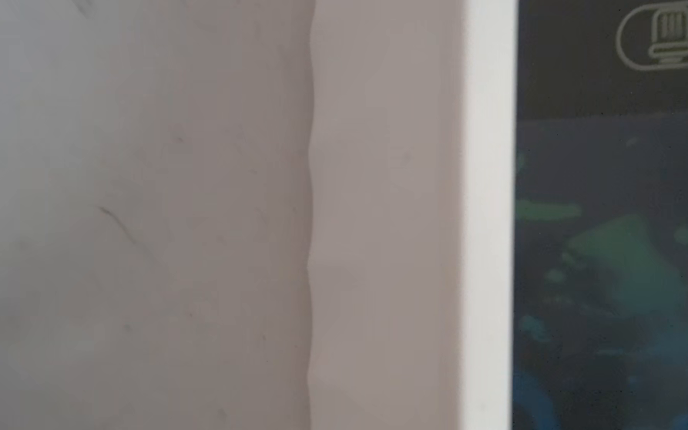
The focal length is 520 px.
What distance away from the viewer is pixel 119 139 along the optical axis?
0.320 feet

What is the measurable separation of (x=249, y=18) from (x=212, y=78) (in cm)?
1.5

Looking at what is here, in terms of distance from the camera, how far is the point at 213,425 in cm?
10.0

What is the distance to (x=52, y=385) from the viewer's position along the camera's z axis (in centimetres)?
8.6

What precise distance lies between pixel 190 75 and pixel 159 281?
38mm

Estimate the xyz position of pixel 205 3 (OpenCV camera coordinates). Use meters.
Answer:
(-0.027, -0.038, 0.109)

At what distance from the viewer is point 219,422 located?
10.1 cm

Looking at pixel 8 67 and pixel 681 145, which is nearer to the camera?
pixel 8 67

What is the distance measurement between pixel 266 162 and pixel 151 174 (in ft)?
0.078

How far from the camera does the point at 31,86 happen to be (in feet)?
0.299

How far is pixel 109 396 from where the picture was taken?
91mm

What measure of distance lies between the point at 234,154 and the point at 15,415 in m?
0.058

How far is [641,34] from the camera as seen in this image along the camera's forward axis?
115 mm

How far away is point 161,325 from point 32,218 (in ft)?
0.087

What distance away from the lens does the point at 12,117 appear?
8.9cm

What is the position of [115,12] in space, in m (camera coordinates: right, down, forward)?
(-0.040, -0.033, 0.100)

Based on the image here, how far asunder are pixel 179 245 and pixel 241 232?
0.013 m

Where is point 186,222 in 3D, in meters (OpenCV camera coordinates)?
(-0.030, 0.002, 0.102)

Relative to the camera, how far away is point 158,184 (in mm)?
100
